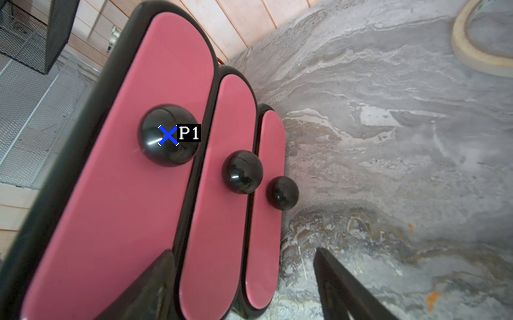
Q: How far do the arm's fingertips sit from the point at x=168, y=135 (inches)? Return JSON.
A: {"value_in": 2.8}
